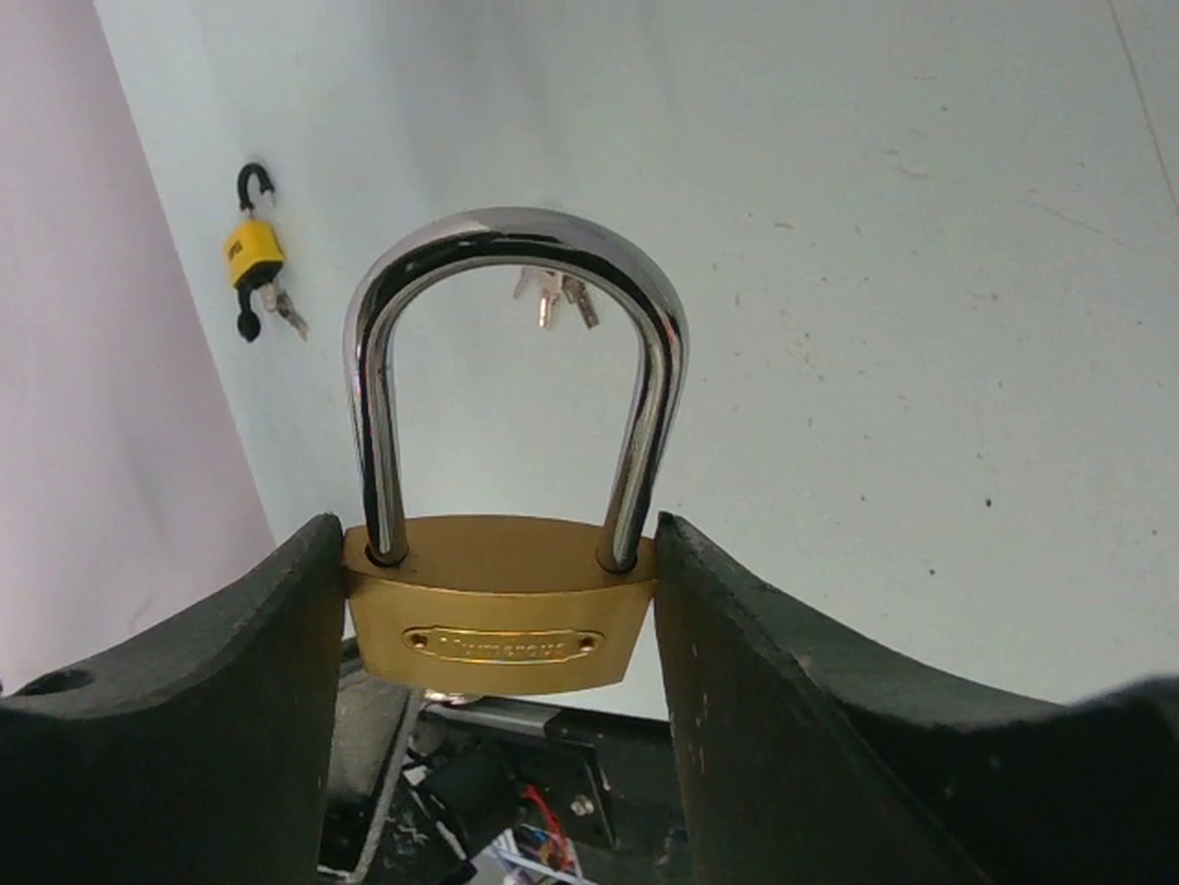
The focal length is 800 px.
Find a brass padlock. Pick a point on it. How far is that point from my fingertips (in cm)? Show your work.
Where the fingertips would meet: at (504, 537), depth ≈ 14.9 cm
Brass padlock: at (498, 600), depth ≈ 14.0 cm
Forward = object depth - fingertip depth = 14.0 - 14.9 = -0.9 cm
Right of the fingertips ≈ -0.1 cm
Down from the fingertips ≈ 1.0 cm
Distance = √(forward² + right² + down²) = √((-0.9)² + (-0.1)² + 1.0²) = 1.3 cm
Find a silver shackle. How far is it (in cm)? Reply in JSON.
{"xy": [487, 238], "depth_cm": 11.1}
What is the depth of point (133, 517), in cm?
72.4
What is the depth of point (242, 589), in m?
0.11
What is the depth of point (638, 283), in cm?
11.5
